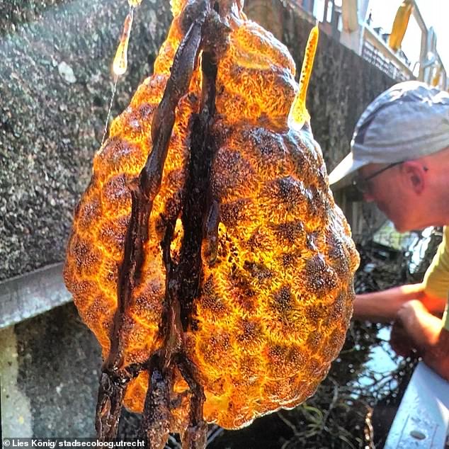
The z-distance from the camera to the eyeglasses is 1.53 m.
Comparing how far the spot at (5, 312) and the spot at (433, 121) are from the camera, the farther is the spot at (433, 121).
Of the pair the spot at (136, 60) and the spot at (399, 342), the one farther out is the spot at (399, 342).
As the crow flies, the eyeglasses near (365, 182) to the spot at (399, 342) is 0.36 m.
distance from the spot at (5, 312) to the spot at (433, 121) is roughly 0.88 m
